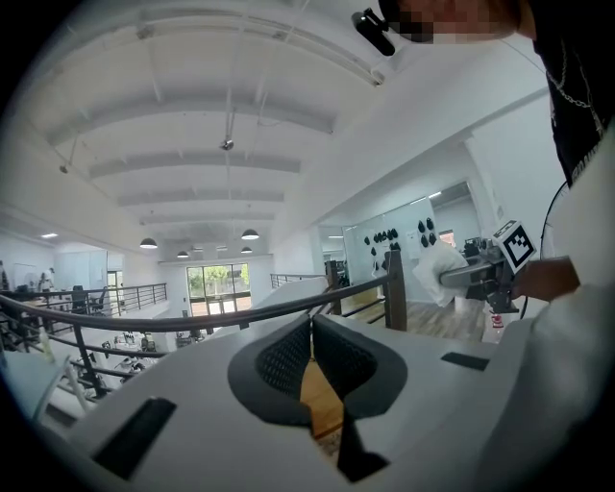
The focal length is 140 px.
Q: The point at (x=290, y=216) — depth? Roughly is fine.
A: Depth: 14ft.
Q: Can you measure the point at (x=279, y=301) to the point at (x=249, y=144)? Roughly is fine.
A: I'd say 10ft.
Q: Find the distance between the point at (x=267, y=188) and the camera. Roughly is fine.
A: Roughly 14ft.
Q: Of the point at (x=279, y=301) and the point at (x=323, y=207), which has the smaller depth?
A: The point at (x=279, y=301) is the nearer one.
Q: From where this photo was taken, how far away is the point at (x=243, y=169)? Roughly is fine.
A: 10ft.
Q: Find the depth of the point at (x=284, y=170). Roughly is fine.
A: I'd estimate 11ft.
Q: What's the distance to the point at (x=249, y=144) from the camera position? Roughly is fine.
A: Somewhere near 8ft.
